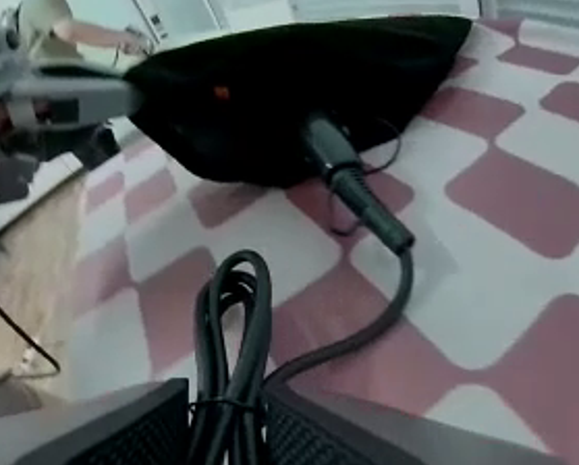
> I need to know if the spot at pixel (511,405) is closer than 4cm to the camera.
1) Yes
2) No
2)
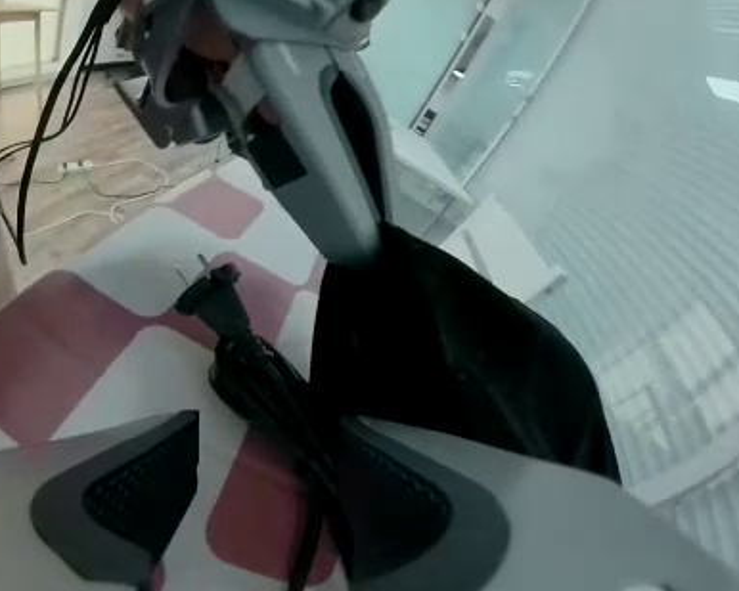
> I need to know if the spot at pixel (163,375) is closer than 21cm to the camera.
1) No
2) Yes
2)
